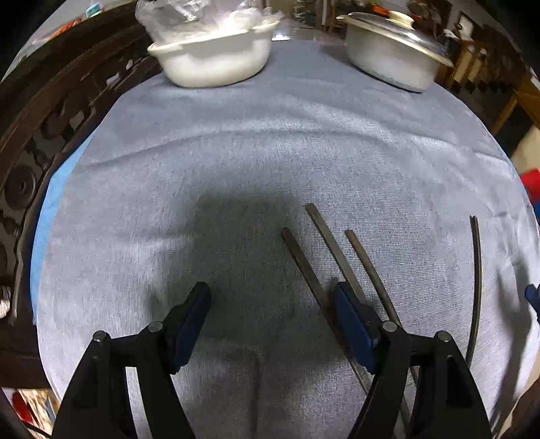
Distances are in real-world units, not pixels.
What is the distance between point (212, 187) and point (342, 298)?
0.384ft

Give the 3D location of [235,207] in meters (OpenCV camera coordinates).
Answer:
(-0.024, -0.017, 0.142)

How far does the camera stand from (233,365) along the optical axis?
10.1cm

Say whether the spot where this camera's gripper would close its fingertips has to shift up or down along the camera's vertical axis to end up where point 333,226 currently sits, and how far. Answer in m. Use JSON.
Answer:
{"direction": "up", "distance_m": 0.038}

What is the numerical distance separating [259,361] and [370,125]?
232 millimetres

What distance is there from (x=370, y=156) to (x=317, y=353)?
162 millimetres

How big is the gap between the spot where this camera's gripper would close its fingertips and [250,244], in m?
0.03

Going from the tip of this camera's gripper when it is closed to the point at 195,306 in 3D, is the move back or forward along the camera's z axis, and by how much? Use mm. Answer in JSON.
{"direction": "back", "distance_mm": 39}

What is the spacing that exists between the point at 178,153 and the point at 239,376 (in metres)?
0.18

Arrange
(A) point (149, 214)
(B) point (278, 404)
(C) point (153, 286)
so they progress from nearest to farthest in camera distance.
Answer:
(B) point (278, 404) → (C) point (153, 286) → (A) point (149, 214)

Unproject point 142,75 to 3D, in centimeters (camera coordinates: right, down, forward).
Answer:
(-30.8, -38.0, 32.2)

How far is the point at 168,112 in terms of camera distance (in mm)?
198

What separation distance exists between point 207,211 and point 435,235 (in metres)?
0.18

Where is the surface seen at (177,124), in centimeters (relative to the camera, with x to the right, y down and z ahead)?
(-9.9, -11.5, 18.6)

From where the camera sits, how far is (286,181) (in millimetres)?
150

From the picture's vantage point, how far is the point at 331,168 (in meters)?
0.15

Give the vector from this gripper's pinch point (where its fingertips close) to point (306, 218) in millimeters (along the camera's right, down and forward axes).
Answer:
(25, -44, 7)

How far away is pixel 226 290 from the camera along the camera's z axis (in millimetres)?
120

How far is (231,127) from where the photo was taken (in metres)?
0.18

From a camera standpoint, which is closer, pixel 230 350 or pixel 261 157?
pixel 230 350

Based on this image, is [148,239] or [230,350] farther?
[148,239]

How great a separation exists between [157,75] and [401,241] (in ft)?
1.48

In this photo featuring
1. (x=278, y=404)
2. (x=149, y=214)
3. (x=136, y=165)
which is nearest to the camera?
(x=278, y=404)

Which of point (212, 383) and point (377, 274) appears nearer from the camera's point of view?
point (212, 383)

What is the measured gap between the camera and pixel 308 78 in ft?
0.74

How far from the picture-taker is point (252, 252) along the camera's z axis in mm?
129

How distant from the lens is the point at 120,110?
0.22 m
